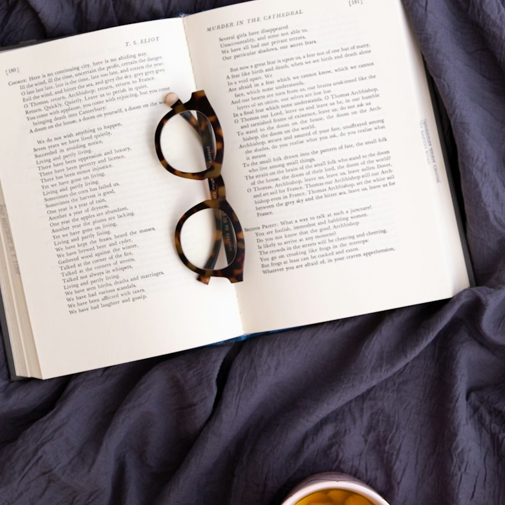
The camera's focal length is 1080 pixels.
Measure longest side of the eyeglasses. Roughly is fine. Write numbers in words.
Thirteen centimetres.
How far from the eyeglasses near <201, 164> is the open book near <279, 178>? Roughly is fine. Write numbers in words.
Six centimetres.
